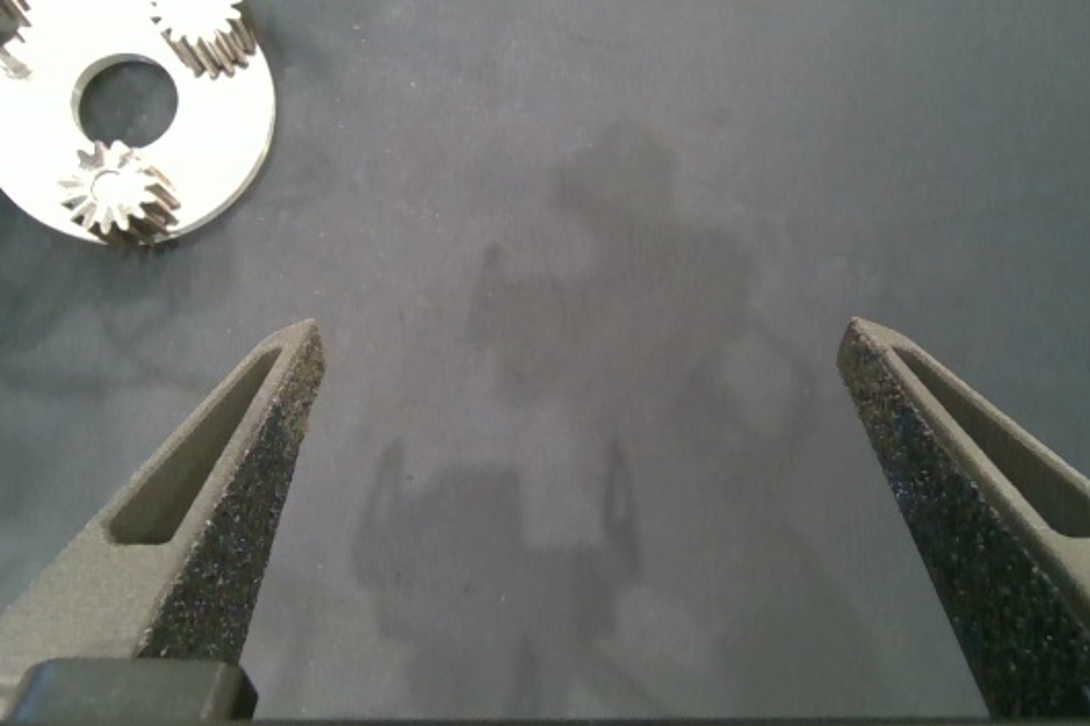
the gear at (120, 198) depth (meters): 0.300
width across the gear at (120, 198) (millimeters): 46
